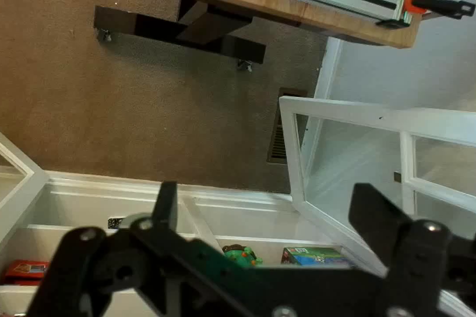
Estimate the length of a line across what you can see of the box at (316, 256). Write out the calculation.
Actual size ≈ 20.7 cm
Edge pixels: (282, 255), (345, 258)
Apparent size = √((345 - 282)² + (258 - 255)²) = 63 px
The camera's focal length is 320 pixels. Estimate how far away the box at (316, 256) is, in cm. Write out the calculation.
Distance from the camera = focal length · actual size / apparent size = 320 · 20.7 / 63 = 105.1 cm
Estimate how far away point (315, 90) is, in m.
1.431
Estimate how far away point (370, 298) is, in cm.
8.4
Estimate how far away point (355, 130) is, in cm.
115.2
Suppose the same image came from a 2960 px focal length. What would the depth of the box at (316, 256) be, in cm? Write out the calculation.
Distance from the camera = focal length · actual size / apparent size = 2960 · 20.7 / 63 = 972.6 cm
